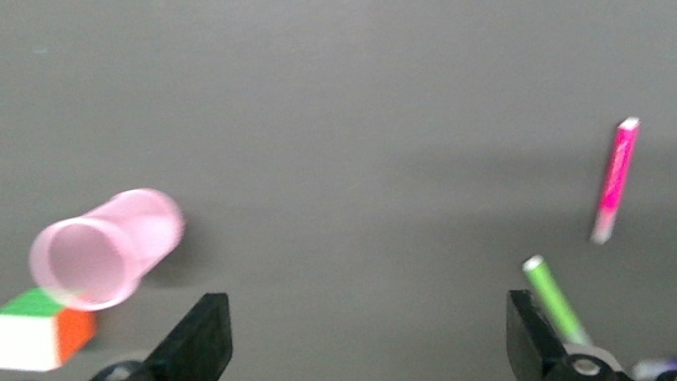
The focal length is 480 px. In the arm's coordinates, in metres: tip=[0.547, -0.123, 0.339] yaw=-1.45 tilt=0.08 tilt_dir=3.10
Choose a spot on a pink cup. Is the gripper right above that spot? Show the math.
Pink cup: at (107, 248)
Where the gripper would land: (394, 146)
Gap right in the image ≈ -0.301 m
Gap up in the image ≈ -0.095 m
Image right, in the arm's axes = (cos(yaw), sin(yaw)) = (cos(-1.45), sin(-1.45)) = (0.121, -0.993)
Image up, in the arm's axes = (-sin(yaw), cos(yaw)) = (0.993, 0.121)
Move = gap right × image right + gap up × image up = -0.301 × (0.121, -0.993) + (-0.095) × (0.993, 0.121) = (-0.131, 0.287) m
Goal = tip + move = (0.547, -0.123) + (-0.131, 0.287) = (0.416, 0.164) m
Distance to move = √((-0.131)² + 0.287²) = 0.315 m
Lined up (within 0.02 m)? 0.315 ≥ 0.02, so no
